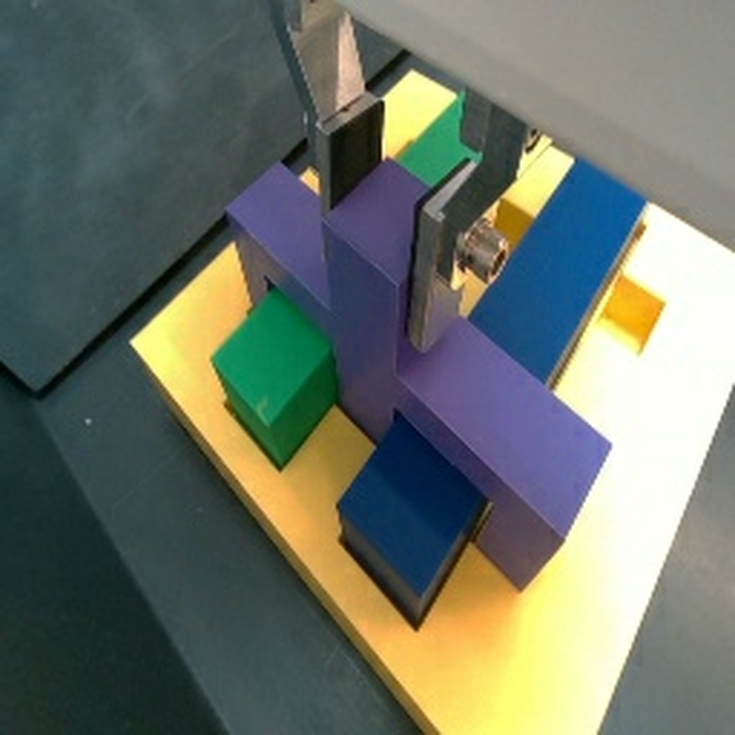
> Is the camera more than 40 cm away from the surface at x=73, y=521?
No.
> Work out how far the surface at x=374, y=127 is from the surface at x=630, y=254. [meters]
Approx. 0.173 m.
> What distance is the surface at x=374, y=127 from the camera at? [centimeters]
Approx. 13.6 cm.
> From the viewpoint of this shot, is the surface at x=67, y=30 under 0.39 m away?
Yes.
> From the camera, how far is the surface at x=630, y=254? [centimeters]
Approx. 23.8 cm.
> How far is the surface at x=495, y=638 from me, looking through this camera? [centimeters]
Approx. 15.9 cm.
